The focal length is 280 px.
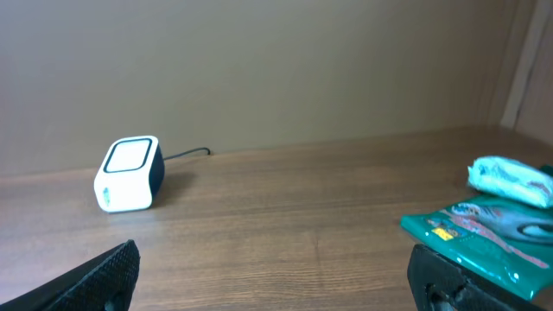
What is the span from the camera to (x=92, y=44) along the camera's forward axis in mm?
530

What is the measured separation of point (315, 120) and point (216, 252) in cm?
36.9

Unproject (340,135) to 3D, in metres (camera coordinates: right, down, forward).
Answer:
(0.152, -0.044, 0.637)

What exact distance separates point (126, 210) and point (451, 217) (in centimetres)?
48.6

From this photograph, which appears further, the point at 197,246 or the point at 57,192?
the point at 57,192

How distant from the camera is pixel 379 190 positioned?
1.470 feet

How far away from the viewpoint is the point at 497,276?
27.8cm

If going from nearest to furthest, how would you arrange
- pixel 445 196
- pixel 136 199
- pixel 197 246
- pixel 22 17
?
1. pixel 197 246
2. pixel 445 196
3. pixel 136 199
4. pixel 22 17

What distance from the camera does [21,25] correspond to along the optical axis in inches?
20.04

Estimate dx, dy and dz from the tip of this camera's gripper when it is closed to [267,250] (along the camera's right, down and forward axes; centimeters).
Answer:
(-0.8, 8.7, 26.1)

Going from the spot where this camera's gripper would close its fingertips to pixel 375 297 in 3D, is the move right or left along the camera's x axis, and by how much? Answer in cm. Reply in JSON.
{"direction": "right", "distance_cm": 10.3}

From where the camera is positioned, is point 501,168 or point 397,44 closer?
point 501,168

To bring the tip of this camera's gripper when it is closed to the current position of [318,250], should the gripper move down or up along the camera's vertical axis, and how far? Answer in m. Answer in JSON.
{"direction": "down", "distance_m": 0.084}

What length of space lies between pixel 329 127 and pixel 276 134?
0.12 metres

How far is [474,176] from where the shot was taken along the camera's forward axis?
413 millimetres

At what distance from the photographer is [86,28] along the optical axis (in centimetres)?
51.7

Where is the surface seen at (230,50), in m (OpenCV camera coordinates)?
(-0.086, -0.204, 0.549)

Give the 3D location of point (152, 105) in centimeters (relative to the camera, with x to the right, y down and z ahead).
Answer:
(-25.6, -10.2, 58.8)

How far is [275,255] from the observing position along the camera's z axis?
13.66 inches

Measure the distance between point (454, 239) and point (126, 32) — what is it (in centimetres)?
62.1

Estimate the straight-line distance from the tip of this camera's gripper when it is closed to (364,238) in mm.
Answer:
297

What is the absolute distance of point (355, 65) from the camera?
0.57 metres

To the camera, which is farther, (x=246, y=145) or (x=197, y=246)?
(x=246, y=145)

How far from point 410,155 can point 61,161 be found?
2.480 ft

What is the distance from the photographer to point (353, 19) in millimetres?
535

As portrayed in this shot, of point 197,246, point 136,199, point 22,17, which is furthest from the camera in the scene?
point 22,17

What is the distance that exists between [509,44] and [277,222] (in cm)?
60.1
